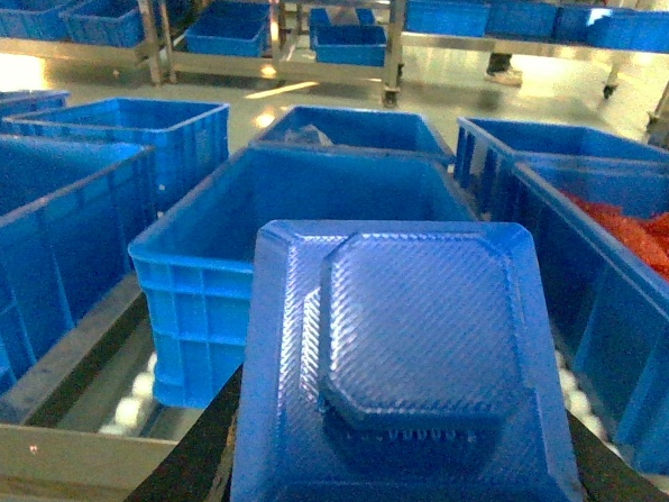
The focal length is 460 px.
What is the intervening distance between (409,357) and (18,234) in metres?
0.484

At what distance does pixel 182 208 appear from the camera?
0.465 meters

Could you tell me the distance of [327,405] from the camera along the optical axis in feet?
0.194

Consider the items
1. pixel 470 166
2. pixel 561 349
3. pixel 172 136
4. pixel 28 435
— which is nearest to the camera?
pixel 28 435

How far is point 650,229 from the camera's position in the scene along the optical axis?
670mm

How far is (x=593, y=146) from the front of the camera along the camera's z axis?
1.105 metres

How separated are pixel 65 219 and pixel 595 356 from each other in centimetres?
58.7

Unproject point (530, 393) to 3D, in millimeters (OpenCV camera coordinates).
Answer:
(26, 19, 60)

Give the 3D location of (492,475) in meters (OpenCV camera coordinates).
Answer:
(0.021, 0.030, 0.058)

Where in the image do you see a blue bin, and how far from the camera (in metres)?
(195, 308), 0.377 metres

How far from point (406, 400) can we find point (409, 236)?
2.3cm

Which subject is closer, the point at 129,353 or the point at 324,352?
the point at 324,352

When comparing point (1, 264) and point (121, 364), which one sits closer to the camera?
point (1, 264)

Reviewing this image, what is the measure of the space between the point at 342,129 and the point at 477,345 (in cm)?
115.6

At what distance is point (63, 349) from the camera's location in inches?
18.55

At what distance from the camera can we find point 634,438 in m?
0.393

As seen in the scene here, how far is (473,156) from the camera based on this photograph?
101.1 centimetres

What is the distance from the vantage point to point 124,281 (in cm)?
60.8
